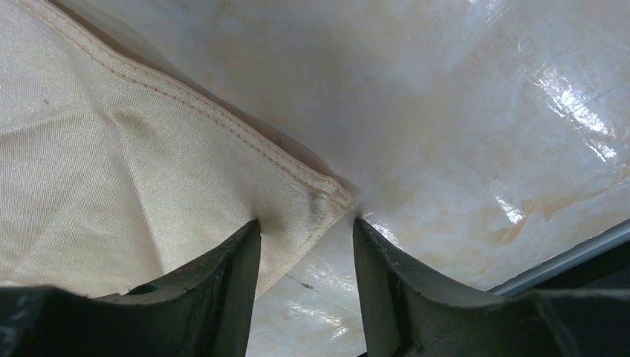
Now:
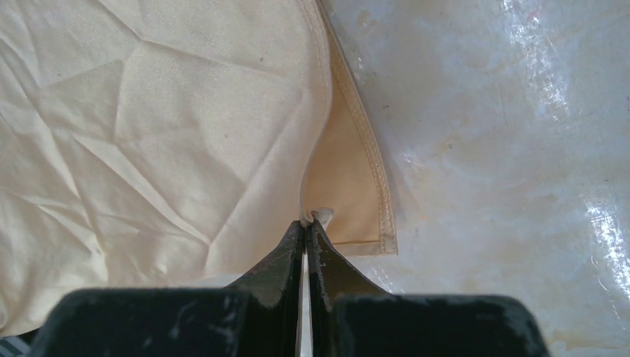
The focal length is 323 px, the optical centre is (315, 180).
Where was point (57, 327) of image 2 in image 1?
on the gripper
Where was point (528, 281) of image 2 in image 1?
[461, 150]
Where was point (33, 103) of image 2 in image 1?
out of view
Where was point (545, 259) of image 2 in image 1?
[467, 107]
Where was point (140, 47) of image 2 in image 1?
out of view
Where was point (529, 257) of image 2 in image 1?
[445, 115]
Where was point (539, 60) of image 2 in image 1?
out of view
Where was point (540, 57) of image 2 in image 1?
out of view
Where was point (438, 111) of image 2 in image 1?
out of view
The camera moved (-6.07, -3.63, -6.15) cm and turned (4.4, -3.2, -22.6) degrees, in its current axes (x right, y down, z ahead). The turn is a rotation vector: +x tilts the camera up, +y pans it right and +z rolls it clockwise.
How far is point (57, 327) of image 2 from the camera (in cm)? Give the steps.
Same point in image 1: it moves with the camera, so can't triangulate
Estimated depth ≈ 3.1 cm
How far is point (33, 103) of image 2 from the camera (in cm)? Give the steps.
Same point in image 1: out of view, so can't triangulate
Estimated depth ≈ 21.9 cm
